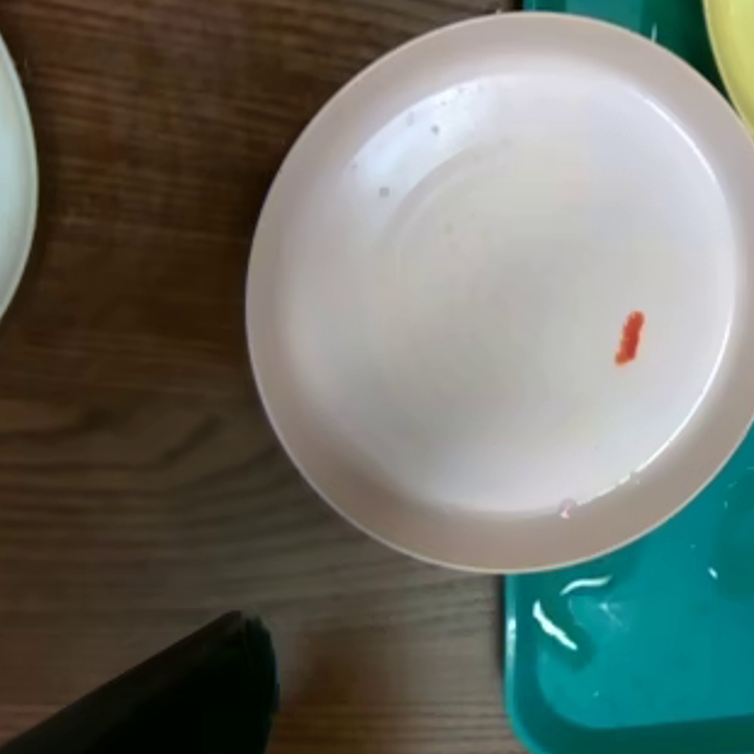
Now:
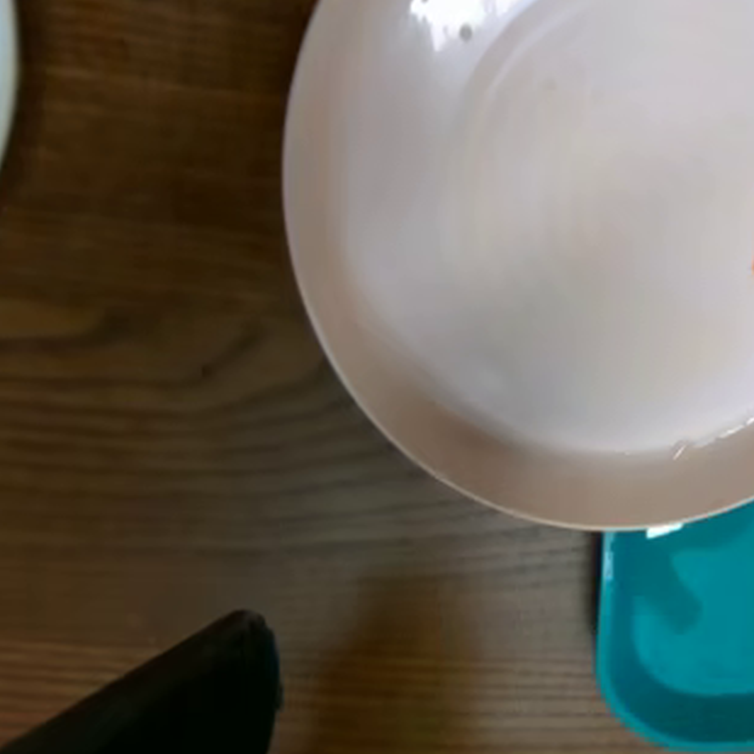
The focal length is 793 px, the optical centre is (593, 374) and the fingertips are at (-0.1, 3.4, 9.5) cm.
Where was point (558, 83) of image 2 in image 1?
[455, 226]
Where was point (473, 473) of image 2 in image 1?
[397, 530]
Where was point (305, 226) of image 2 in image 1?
[262, 334]
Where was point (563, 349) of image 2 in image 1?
[467, 427]
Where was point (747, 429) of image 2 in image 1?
[620, 488]
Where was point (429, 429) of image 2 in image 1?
[360, 496]
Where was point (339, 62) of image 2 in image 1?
[291, 210]
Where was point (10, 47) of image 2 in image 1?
[33, 200]
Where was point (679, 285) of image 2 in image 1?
[558, 375]
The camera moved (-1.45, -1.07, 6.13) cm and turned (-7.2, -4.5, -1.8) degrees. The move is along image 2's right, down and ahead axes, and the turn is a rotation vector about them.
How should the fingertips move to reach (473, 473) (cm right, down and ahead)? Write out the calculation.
Match in image 1: (397, 530)
Lens distortion: small
Corrected for the turn = (397, 530) rotated by (7.2, 4.5, 1.8) degrees = (462, 422)
Parallax in y = 422 - 473 = -51 px
Pixels from centre = 422 - 374 = 48 px
Depth = (focal length × move down - pixels from centre × move ahead) / parallax = (793 × (-1.07) - 48 × 6.13) / (-51) = (-848.51 - 294.24) / (-51) = -1142.75 / (-51) = 22.4 cm
Right of the camera = (x - centre x) × depth / focal length = (473 - 593) × 22.4 / 793 = -3.4 cm
Down from the camera = (y - centre y) × depth / focal length = (473 - 374) × 22.4 / 793 = 2.8 cm
From the fingertips = (right, down, depth) - fingertips = (-3.4, 2.8, 22.4) - (-0.1, 3.4, 9.5) = (-3.3, -0.6, 12.9) cm
Between the fingers? no
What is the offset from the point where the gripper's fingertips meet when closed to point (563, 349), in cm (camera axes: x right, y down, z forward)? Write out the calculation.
Match in image 1: (467, 427)
Lens distortion: small
Corrected for the turn = (467, 427) rotated by (7.2, 4.5, 1.8) degrees = (530, 324)
Parallax in x = 530 - 563 = -33 px
Pixels from centre = 530 - 593 = -63 px
Depth = (focal length × move right - pixels from centre × move ahead) / parallax = (793 × (-1.45) - (-63) × 6.13) / (-33) = (-1149.85 - (-386.19)) / (-33) = -763.66 / (-33) = 23.1 cm
Right of the camera = (x - centre x) × depth / focal length = (563 - 593) × 23.1 / 793 = -0.9 cm
Down from the camera = (y - centre y) × depth / focal length = (349 - 374) × 23.1 / 793 = -0.7 cm
From the fingertips = (right, down, depth) - fingertips = (-0.9, -0.7, 23.1) - (-0.1, 3.4, 9.5) = (-0.8, -4.1, 13.6) cm
Between the fingers? no
